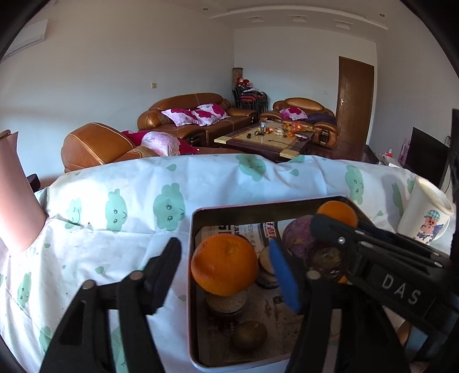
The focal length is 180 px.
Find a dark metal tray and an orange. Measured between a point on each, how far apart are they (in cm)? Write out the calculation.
Dark metal tray: pixel (275, 330), depth ≈ 11.3 cm
Orange: pixel (224, 264), depth ≈ 10.3 cm
Difference across the image ≈ 8.4 cm
Depth difference = 11.3 - 10.3 = 1.0 cm
Straight-line distance = √(difference across the image² + depth difference²) = √(8.4² + 1.0²) = 8.5 cm
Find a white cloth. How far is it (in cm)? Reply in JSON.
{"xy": [120, 201], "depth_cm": 22.6}
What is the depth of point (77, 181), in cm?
23.0
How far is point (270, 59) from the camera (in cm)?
315.0
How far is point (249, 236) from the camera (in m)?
0.199
